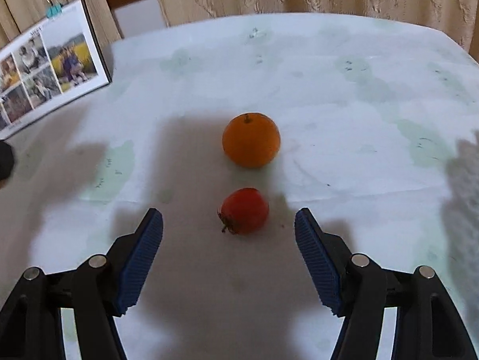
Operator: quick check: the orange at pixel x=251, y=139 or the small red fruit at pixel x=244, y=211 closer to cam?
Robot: The small red fruit is closest.
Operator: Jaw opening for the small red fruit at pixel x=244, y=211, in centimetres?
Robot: That'd be about 2.8 cm.
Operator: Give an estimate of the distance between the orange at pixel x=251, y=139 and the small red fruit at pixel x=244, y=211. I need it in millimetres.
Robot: ~48 mm
